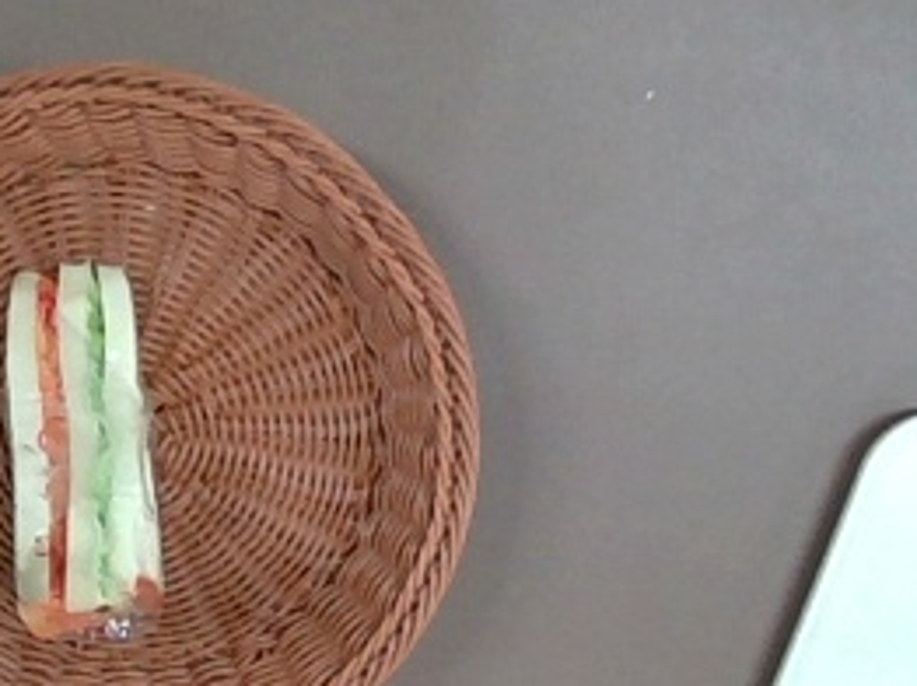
If the sandwich @ [85, 456] and the basket @ [313, 306] were moved into a crowded drawer, which would need the larger clear patch, the basket @ [313, 306] or the sandwich @ [85, 456]? -> The basket.
Suppose the length of the sandwich @ [85, 456] minus the length of the basket @ [313, 306] came out below zero. Must something have gone wrong? -> No.
